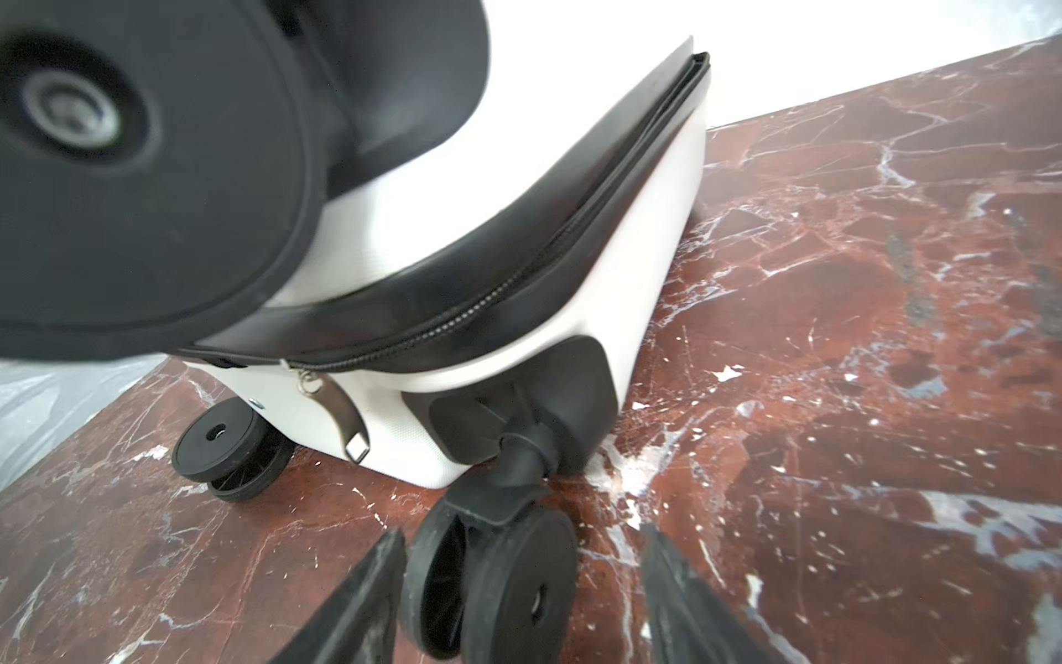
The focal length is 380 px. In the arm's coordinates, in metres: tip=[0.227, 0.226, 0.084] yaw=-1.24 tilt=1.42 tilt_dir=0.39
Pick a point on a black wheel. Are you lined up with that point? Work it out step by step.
Black wheel: at (521, 589)
Where the gripper would land if it went straight down: (589, 654)
Gap right in the image ≈ -0.011 m
Gap up in the image ≈ 0.006 m
Image right, in the arm's axes = (cos(yaw), sin(yaw)) = (cos(-1.24), sin(-1.24)) = (0.325, -0.946)
Image up, in the arm's axes = (-sin(yaw), cos(yaw)) = (0.946, 0.325)
Move = gap right × image right + gap up × image up = -0.011 × (0.325, -0.946) + 0.006 × (0.946, 0.325) = (0.002, 0.012) m
Goal = tip + move = (0.227, 0.226) + (0.002, 0.012) = (0.229, 0.238) m
Distance to move = √(0.002² + 0.012²) = 0.012 m
Lined up (within 0.02 m)? 0.012 < 0.02, so yes
